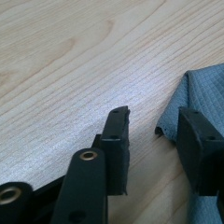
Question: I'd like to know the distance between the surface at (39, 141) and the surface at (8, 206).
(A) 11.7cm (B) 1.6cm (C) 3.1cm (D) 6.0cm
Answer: (D) 6.0cm

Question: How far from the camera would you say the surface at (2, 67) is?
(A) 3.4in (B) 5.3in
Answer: (B) 5.3in

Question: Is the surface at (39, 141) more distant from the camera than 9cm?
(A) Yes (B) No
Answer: (A) Yes

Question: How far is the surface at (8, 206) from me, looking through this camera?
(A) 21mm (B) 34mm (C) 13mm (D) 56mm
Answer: (D) 56mm

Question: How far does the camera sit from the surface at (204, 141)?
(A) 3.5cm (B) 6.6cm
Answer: (B) 6.6cm

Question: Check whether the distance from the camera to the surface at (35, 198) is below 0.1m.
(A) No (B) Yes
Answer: (B) Yes

